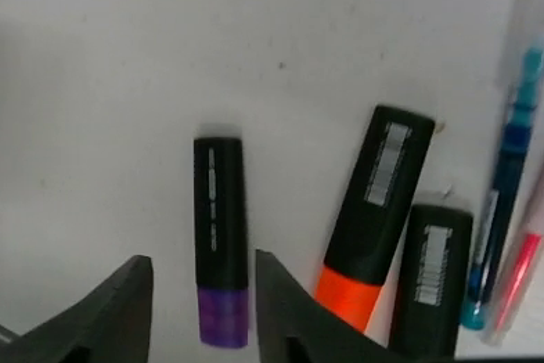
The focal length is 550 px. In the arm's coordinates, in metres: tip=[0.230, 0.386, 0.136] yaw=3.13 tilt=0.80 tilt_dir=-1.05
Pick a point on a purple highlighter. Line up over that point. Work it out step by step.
Purple highlighter: at (222, 216)
Spot straight below the gripper: (325, 190)
Offset right in the image ≈ -0.046 m
Offset up in the image ≈ -0.014 m
Image right, in the arm's axes = (cos(yaw), sin(yaw)) = (cos(3.13), sin(3.13)) = (-1.000, 0.012)
Image up, in the arm's axes = (-sin(yaw), cos(yaw)) = (-0.012, -1.000)
Move = offset right × image right + offset up × image up = -0.046 × (-1.000, 0.012) + (-0.014) × (-0.012, -1.000) = (0.046, 0.013) m
Goal = tip + move = (0.230, 0.386) + (0.046, 0.013) = (0.276, 0.399) m
Distance to move = √(0.046² + 0.013²) = 0.048 m
Lined up to begin with (within 0.02 m)? 0.048 ≥ 0.02, so no
